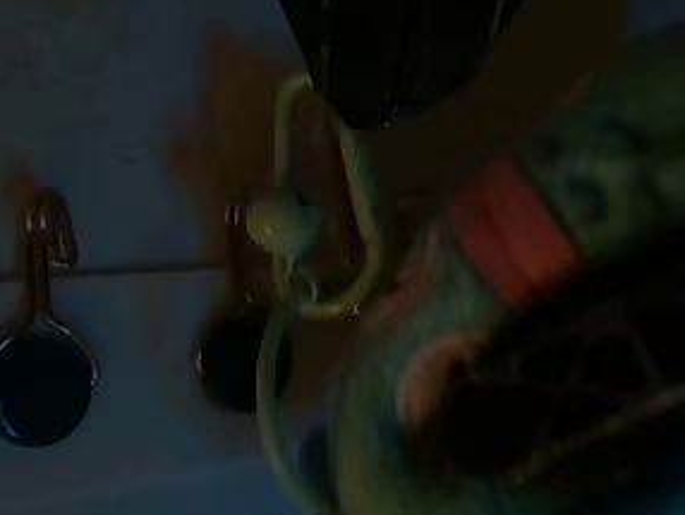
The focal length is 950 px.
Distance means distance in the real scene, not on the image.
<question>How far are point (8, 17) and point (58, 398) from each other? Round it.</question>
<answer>Approximately 0.08 m</answer>
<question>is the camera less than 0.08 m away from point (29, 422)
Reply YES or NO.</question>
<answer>NO</answer>
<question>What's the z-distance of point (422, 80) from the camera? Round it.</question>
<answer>Approximately 0.09 m</answer>
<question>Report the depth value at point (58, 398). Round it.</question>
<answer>Approximately 0.19 m</answer>
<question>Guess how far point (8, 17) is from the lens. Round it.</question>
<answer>Approximately 0.18 m</answer>
